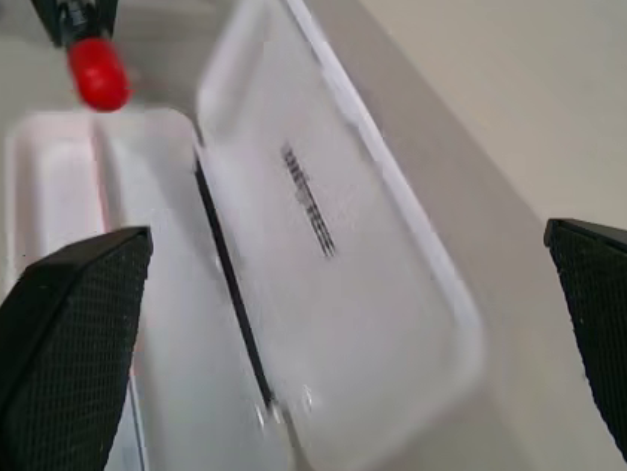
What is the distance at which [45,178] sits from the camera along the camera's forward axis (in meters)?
0.281

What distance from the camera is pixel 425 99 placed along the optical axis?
1.260ft

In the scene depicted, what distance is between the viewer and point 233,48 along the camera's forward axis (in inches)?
10.13

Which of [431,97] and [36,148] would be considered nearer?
[36,148]

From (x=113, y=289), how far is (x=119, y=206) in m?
0.204

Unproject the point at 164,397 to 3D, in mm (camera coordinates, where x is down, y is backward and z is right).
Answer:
(60, -220, -55)

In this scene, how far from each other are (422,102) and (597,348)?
314 mm

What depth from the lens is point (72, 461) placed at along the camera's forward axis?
6.9 cm

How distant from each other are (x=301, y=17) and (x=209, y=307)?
0.405 feet

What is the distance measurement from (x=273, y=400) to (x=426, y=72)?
26.8 centimetres

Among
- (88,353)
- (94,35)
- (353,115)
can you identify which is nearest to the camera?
(88,353)

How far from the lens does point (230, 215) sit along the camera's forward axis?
0.268 metres

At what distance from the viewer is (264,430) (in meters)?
0.216

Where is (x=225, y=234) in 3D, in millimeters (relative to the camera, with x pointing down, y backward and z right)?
(-1, -271, -40)

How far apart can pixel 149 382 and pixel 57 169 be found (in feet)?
0.410

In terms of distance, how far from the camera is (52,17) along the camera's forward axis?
0.857ft

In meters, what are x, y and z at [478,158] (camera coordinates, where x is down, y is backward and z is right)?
(-0.046, -0.353, 0.100)

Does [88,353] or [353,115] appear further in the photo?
[353,115]

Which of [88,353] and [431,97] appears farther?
[431,97]

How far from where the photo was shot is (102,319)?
0.079 m

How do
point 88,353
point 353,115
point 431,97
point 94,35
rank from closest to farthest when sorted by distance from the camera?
point 88,353 < point 353,115 < point 94,35 < point 431,97

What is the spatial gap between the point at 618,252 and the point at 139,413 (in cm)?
18.1

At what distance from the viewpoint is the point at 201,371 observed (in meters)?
0.230
